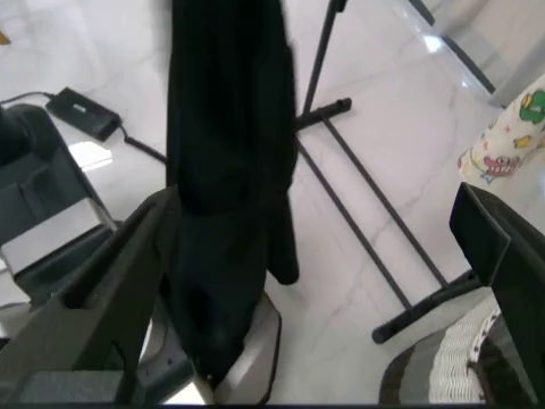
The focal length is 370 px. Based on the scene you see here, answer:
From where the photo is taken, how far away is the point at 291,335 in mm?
979

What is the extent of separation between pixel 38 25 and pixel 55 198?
1130mm

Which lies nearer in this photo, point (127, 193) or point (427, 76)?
point (127, 193)

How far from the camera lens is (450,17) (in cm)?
144.5

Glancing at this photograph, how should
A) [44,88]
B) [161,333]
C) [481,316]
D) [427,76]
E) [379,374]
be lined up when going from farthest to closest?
[427,76]
[44,88]
[379,374]
[481,316]
[161,333]

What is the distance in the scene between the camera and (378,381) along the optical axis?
0.944m

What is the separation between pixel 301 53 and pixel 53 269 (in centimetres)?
120.4

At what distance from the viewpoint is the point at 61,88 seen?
123.6 cm

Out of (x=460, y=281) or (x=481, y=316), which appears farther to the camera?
(x=460, y=281)

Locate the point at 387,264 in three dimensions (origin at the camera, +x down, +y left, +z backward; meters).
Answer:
(0.178, -0.345, -1.086)

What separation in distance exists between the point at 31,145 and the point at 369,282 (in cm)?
87.3

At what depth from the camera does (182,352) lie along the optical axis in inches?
20.03

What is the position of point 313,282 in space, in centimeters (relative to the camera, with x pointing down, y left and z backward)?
(22.2, -11.8, -104.6)

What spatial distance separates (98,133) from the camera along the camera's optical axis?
114.7 centimetres

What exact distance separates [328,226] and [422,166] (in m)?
0.425

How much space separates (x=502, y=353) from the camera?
2.773ft

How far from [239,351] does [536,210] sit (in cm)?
113.0

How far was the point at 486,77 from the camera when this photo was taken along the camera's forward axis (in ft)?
4.673

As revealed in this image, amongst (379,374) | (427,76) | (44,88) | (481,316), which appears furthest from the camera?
(427,76)

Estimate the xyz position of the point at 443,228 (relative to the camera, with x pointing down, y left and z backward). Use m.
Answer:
(0.078, -0.552, -1.158)

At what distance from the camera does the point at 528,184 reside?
1259mm

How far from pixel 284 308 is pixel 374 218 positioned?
0.402 meters
